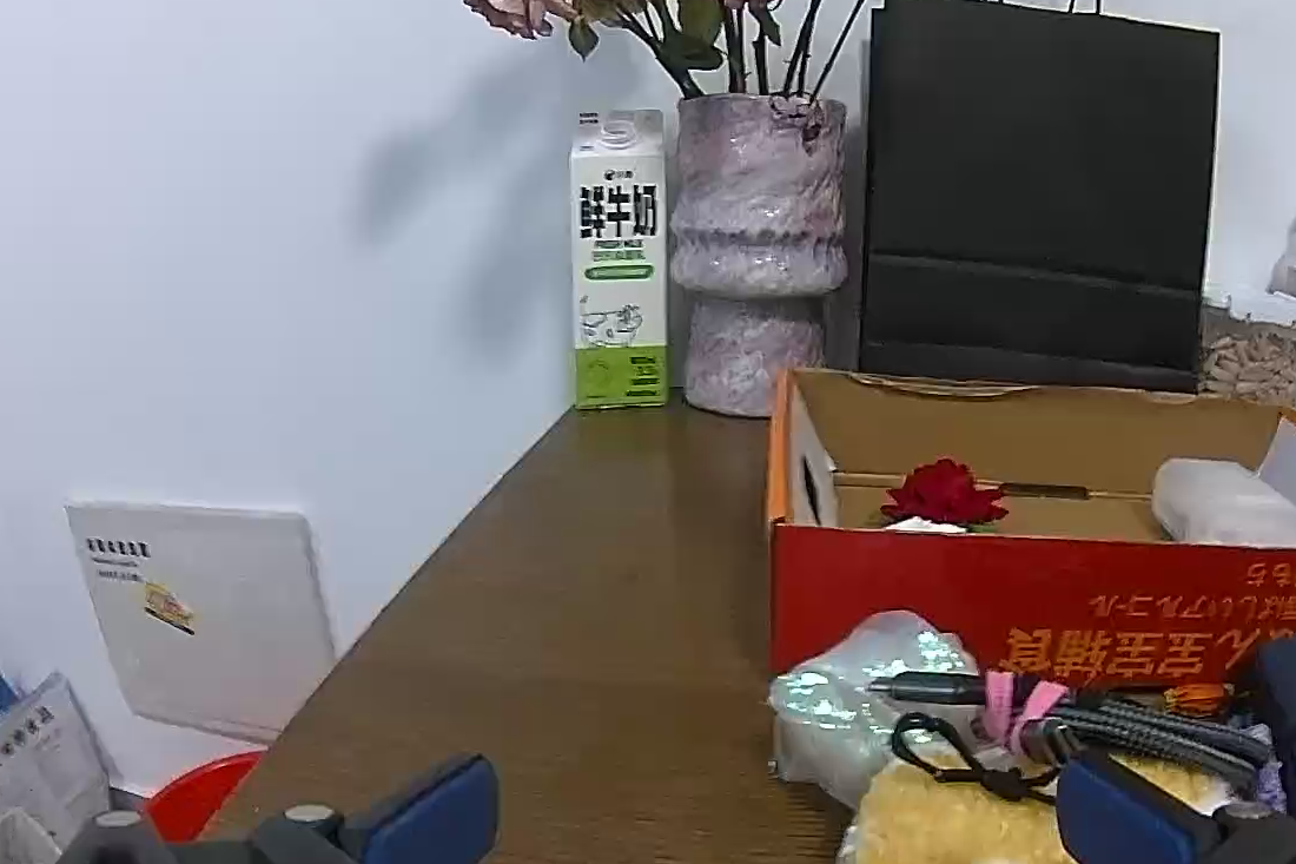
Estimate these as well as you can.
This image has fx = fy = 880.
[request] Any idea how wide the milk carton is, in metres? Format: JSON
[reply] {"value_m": 0.071}
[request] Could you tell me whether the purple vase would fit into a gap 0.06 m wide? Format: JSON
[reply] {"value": false}
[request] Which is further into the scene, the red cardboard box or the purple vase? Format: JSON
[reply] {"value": "purple vase"}
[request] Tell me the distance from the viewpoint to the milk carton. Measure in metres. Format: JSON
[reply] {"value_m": 0.626}
